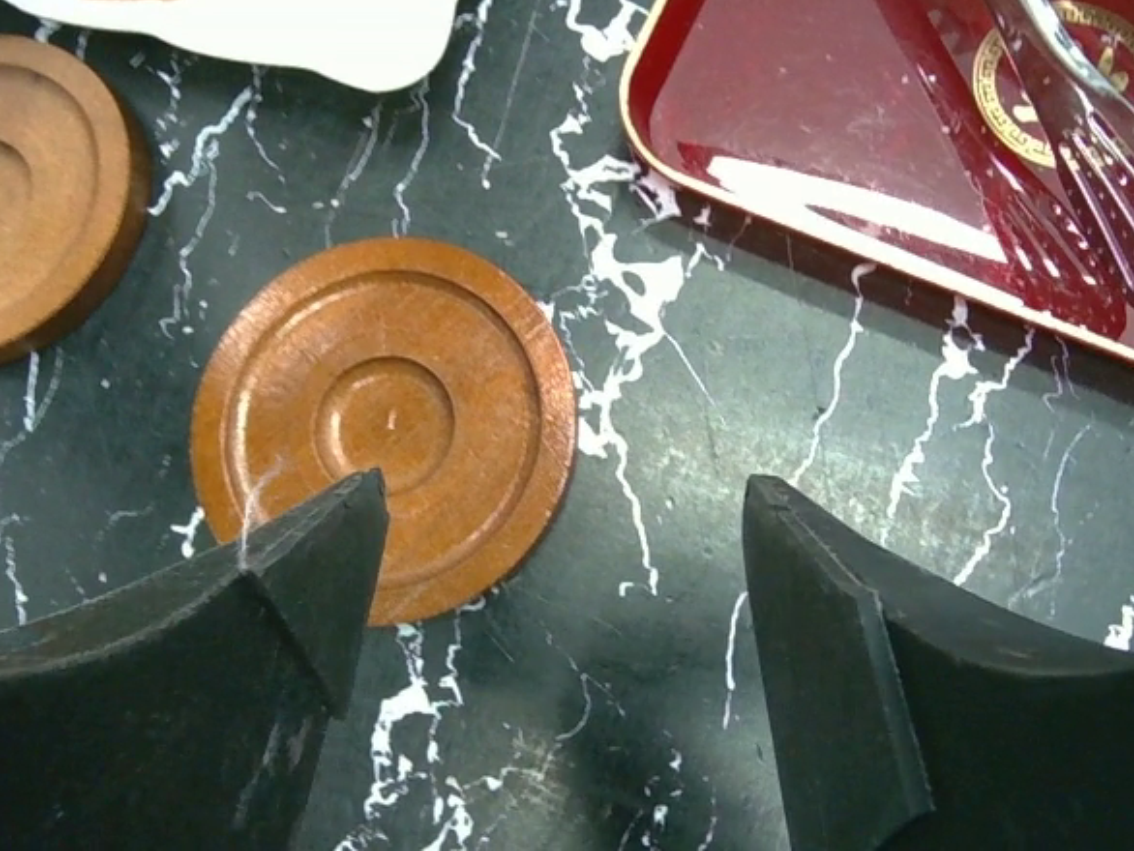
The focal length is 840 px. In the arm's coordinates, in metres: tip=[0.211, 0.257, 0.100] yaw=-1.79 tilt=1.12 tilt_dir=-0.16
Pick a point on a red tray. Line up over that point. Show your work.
Red tray: pixel (825, 117)
Spot straight below the gripper: (605, 534)
Offset right in the picture ≈ 0.068 m
Offset up in the picture ≈ 0.123 m
Picture right, in the arm's axes = (cos(yaw), sin(yaw)) = (cos(-1.79), sin(-1.79)) = (-0.217, -0.976)
Picture up, in the arm's axes = (-sin(yaw), cos(yaw)) = (0.976, -0.217)
Move = offset right · picture right + offset up · picture up = 0.068 · (-0.217, -0.976) + 0.123 · (0.976, -0.217) = (0.105, -0.093) m
New position = tip + move = (0.211, 0.257) + (0.105, -0.093) = (0.316, 0.164) m
Length of the move = √(0.105² + (-0.093)²) = 0.140 m
Already lined up (within 0.02 m)? 0.140 ≥ 0.02, so no
